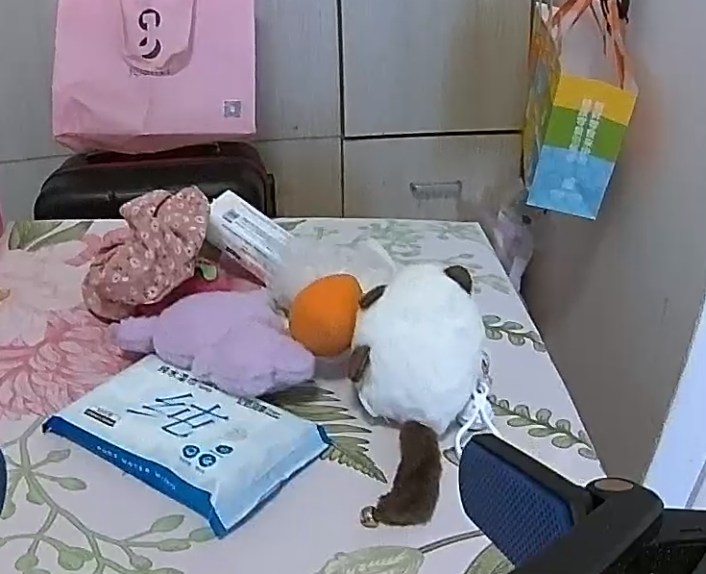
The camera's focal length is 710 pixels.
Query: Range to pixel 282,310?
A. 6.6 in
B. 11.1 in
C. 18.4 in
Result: C
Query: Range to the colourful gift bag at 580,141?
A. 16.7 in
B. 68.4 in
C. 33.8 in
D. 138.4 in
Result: C
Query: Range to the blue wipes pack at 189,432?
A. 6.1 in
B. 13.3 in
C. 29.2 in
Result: B
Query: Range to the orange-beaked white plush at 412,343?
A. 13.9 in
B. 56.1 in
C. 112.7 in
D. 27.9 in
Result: A
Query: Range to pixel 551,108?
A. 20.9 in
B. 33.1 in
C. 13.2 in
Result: B
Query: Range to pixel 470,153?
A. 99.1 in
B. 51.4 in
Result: B
